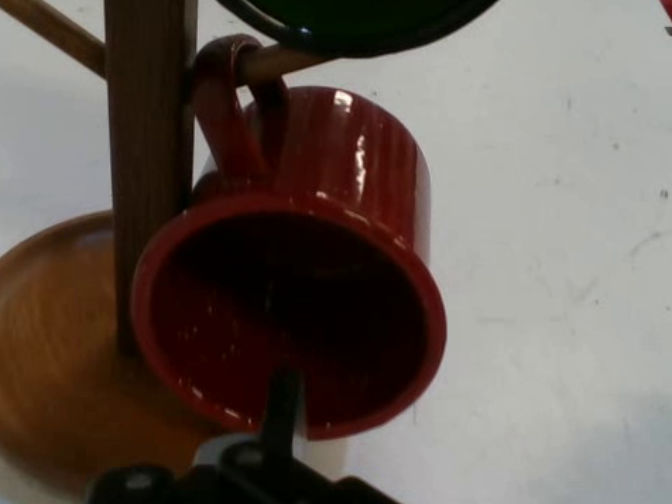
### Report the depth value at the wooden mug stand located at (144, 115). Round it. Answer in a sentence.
The image puts the wooden mug stand located at (144, 115) at a depth of 26 centimeters.

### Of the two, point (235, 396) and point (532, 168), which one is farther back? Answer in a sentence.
As for point (235, 396) and point (532, 168), the farther away is point (532, 168).

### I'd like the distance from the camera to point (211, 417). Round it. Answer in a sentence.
In this image, the depth of point (211, 417) is roughly 30 centimeters.

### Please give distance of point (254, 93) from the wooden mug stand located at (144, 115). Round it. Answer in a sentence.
The real-world distance between point (254, 93) and the wooden mug stand located at (144, 115) is approximately 4 centimeters.

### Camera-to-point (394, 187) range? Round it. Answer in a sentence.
The distance between the camera and point (394, 187) comes out to 27 centimeters.

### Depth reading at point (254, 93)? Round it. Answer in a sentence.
The camera depth at point (254, 93) is 29 centimeters.

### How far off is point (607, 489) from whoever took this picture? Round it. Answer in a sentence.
The camera depth at point (607, 489) is 34 centimeters.

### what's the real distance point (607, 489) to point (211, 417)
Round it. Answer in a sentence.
A string stretched from point (607, 489) to point (211, 417) would measure 16 centimeters.

